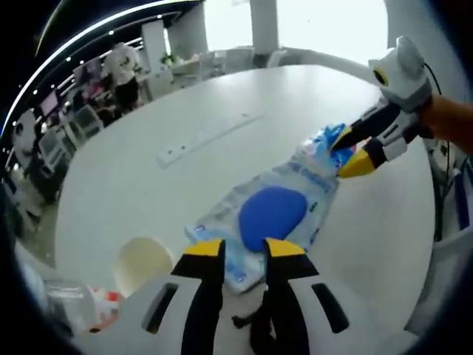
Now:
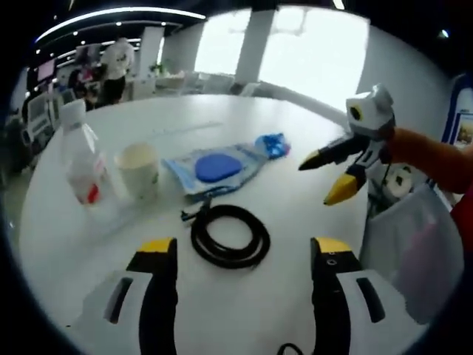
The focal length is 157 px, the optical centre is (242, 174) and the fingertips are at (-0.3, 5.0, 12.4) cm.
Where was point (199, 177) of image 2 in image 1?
[249, 246]
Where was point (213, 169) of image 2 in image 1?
[267, 223]
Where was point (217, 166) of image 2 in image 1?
[272, 213]
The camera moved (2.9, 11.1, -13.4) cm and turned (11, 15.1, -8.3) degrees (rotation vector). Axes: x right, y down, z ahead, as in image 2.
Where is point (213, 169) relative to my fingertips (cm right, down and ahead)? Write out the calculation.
Match in image 1: (267, 223)
Lens distortion: small
Without the rotation = (267, 223) rotated by (-11, -15.1, 8.3) degrees = (215, 259)
Parallax in y = 259 - 169 = 90 px
Pixels from centre = 259 - 174 = 85 px
Depth = (focal length * move down - pixels from centre * move ahead) / parallax = (157 * 11.1 - 85 * (-13.4)) / 90 = (1742.7 - (-1139)) / 90 = 2881.7 / 90 = 32.0 cm
Right of the camera ~ -6.1 cm
Down from the camera ~ -0.9 cm
From the fingertips = (right, down, depth) - fingertips = (-6.1, -0.9, 32.0) - (-0.3, 5.0, 12.4) = (-5.8, -5.9, 19.6) cm
Between the fingers? no
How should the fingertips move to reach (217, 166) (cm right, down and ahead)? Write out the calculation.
Match in image 1: (272, 213)
Lens distortion: small
Without the rotation = (272, 213) rotated by (-11, -15.1, 8.3) degrees = (222, 248)
Parallax in y = 248 - 166 = 82 px
Pixels from centre = 248 - 174 = 74 px
Depth = (focal length * move down - pixels from centre * move ahead) / parallax = (157 * 11.1 - 74 * (-13.4)) / 82 = (1742.7 - (-991.6)) / 82 = 2734.3 / 82 = 33.3 cm
Right of the camera = (x - centre x) * depth / focal length = (217 - 242) * 33.3 / 157 = -5.3 cm
Down from the camera = (y - centre y) * depth / focal length = (166 - 174) * 33.3 / 157 = -1.7 cm
From the fingertips = (right, down, depth) - fingertips = (-5.3, -1.7, 33.3) - (-0.3, 5.0, 12.4) = (-5.0, -6.7, 20.9) cm
Between the fingers? no
